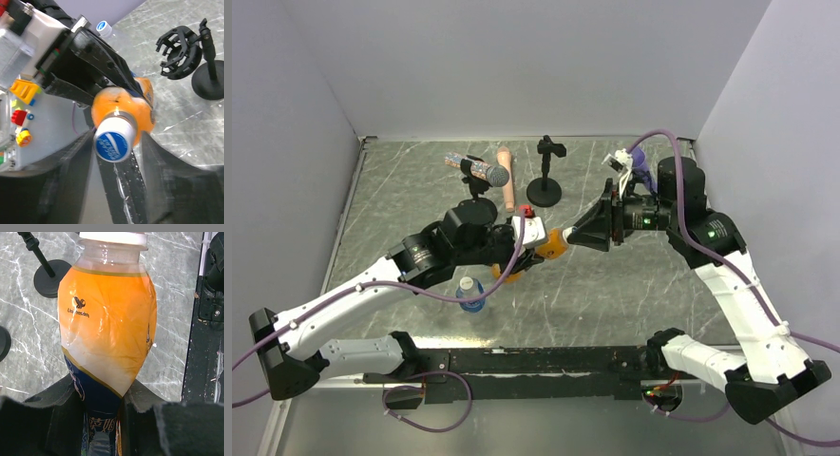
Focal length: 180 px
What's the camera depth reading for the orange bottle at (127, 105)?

About 16.2 cm.

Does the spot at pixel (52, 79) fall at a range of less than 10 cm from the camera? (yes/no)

No.

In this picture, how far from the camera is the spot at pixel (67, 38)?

About 17.2 cm.

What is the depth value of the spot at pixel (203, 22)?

About 32.2 cm.

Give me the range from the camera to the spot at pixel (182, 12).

About 59.0 cm.

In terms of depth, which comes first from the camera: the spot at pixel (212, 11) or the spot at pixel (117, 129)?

The spot at pixel (117, 129).

